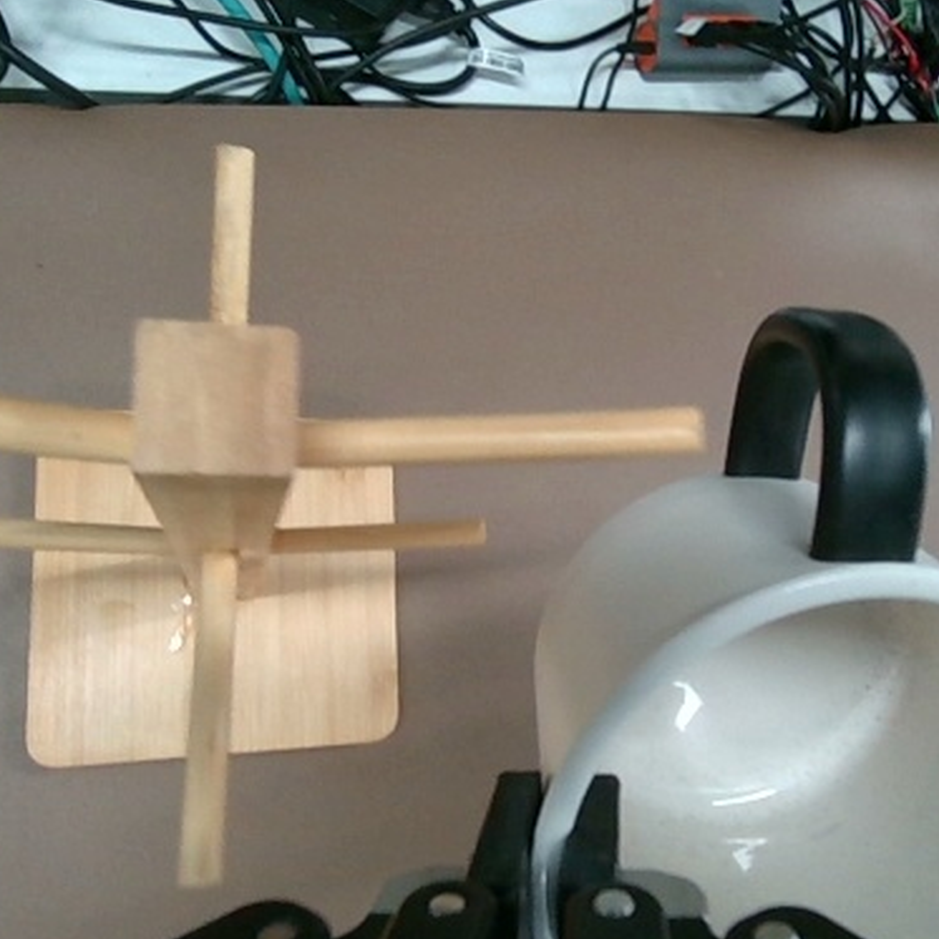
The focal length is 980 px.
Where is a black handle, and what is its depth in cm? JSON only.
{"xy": [834, 419], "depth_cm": 13.2}
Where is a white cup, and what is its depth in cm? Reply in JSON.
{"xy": [859, 789], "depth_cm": 21.2}
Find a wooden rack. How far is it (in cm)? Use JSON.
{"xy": [217, 419], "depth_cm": 15.6}
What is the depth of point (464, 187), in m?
0.56
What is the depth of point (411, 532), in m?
0.35
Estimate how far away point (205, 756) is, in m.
0.24
